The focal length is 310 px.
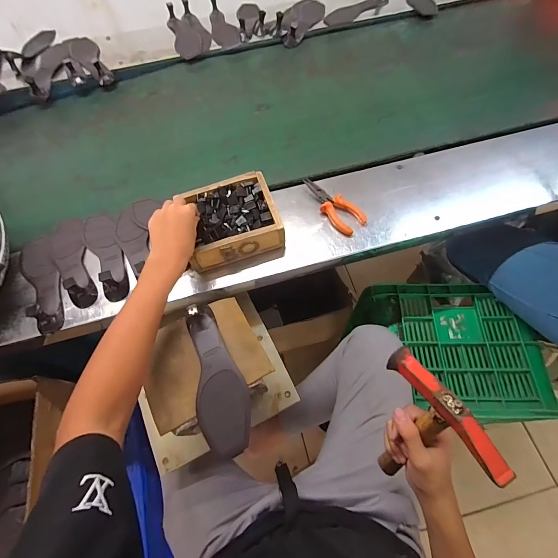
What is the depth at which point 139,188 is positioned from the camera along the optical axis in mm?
726

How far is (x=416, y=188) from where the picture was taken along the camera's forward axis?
667 mm

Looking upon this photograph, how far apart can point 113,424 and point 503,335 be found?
31.59 inches

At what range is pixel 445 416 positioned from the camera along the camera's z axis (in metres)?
0.32

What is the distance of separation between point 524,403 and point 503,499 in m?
0.66

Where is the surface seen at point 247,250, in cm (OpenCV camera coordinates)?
(-5.8, -5.3, 57.7)

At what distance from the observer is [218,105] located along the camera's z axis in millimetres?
840

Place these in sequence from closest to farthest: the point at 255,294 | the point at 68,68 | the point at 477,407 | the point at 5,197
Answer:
the point at 477,407
the point at 5,197
the point at 68,68
the point at 255,294

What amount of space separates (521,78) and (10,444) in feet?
5.39

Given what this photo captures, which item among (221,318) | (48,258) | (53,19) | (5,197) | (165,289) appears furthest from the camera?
(53,19)

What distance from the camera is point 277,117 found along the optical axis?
779 mm

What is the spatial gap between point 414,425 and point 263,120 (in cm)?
72.9

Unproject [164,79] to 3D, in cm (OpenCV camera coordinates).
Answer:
(-33.1, -57.6, 90.3)

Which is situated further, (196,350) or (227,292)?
(227,292)

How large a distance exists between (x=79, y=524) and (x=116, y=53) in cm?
114.9

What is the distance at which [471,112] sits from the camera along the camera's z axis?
780mm

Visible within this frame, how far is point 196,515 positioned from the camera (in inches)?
21.04

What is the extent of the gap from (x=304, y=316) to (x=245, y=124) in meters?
0.71

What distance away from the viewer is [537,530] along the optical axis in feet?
3.33

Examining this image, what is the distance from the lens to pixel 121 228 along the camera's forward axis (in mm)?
634

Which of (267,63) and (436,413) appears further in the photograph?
(267,63)

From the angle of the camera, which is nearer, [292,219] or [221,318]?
[221,318]

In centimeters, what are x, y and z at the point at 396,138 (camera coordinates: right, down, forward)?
(28.5, -34.0, 75.7)
